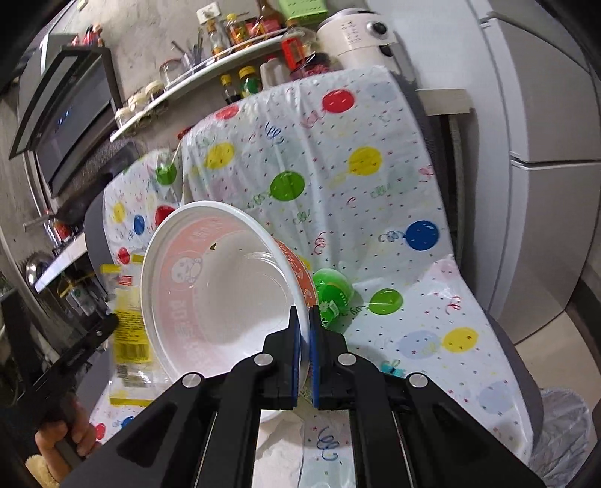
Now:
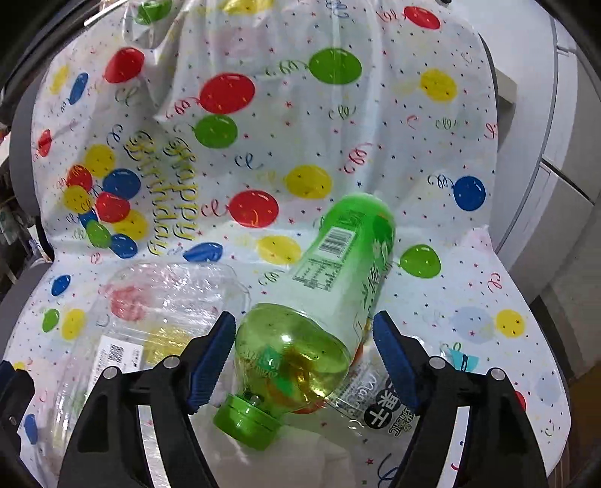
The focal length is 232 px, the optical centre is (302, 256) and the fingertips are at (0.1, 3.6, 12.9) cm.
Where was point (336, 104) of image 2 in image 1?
[296, 213]
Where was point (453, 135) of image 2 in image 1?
[389, 196]
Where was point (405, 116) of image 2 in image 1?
[344, 202]
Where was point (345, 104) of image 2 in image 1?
[301, 211]
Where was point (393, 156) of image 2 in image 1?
[344, 234]
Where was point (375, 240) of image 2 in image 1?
[322, 302]
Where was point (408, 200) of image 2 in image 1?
[366, 259]
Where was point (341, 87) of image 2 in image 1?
[294, 200]
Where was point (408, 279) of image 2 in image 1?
[371, 317]
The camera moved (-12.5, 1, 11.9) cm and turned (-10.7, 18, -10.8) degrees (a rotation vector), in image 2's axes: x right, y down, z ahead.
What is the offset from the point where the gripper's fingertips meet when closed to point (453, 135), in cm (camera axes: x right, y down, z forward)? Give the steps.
In image 1: (389, 196)
Lens distortion: too large to triangulate
Estimated depth ≈ 19.4 cm
Right of the camera ≈ 17.0 cm
Down from the camera ≈ -13.7 cm
From the fingertips = (right, down, depth) - fingertips = (17.0, -13.7, 19.4) - (0.1, 3.6, 12.9) = (16.9, -17.3, 6.5) cm
Between the fingers? no
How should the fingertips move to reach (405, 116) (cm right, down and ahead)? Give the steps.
In image 1: (344, 202)
Lens distortion: too large to triangulate
Estimated depth ≈ 18.8 cm
Right of the camera ≈ 10.4 cm
Down from the camera ≈ -14.3 cm
From the fingertips = (right, down, depth) - fingertips = (10.4, -14.3, 18.8) - (0.1, 3.6, 12.9) = (10.3, -17.9, 5.9) cm
Between the fingers? no
